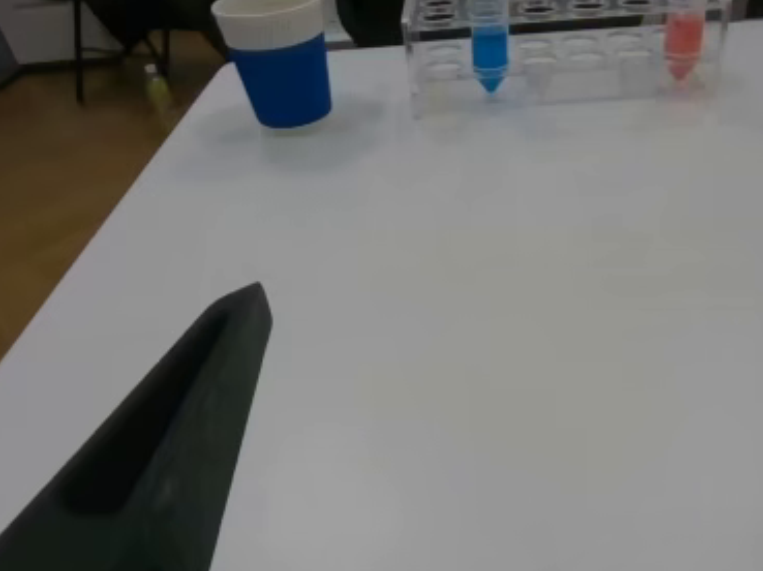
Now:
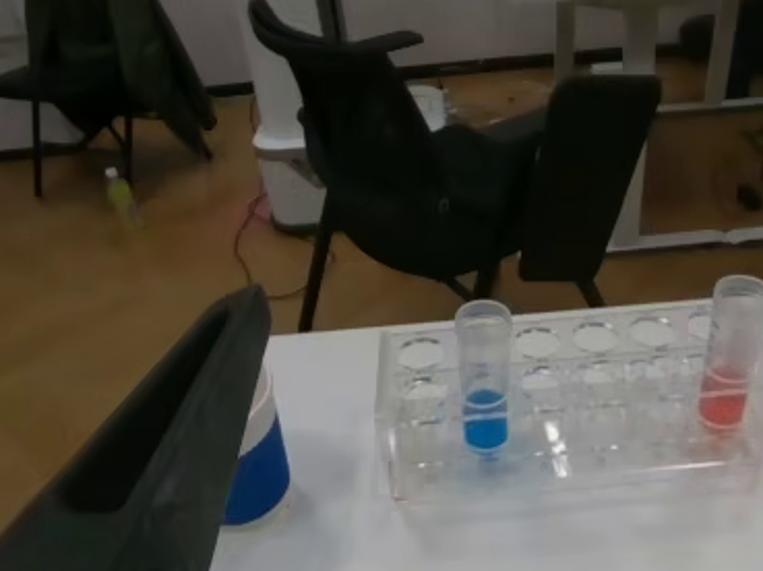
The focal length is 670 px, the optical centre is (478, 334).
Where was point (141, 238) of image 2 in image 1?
hidden
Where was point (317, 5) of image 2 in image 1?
out of view
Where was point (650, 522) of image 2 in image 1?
[621, 122]
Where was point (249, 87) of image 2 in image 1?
hidden
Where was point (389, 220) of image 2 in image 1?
hidden
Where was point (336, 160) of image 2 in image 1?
[365, 16]
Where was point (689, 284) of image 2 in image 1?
hidden
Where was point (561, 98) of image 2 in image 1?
out of view
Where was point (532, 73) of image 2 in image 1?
out of view
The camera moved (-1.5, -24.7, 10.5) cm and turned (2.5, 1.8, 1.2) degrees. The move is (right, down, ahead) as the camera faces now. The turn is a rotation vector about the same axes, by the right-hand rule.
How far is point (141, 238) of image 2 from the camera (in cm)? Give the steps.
Same point in image 1: hidden, so can't triangulate
Depth ≈ 212.0 cm
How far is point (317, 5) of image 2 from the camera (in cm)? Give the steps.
Same point in image 1: out of view, so can't triangulate
Depth ≈ 172.1 cm
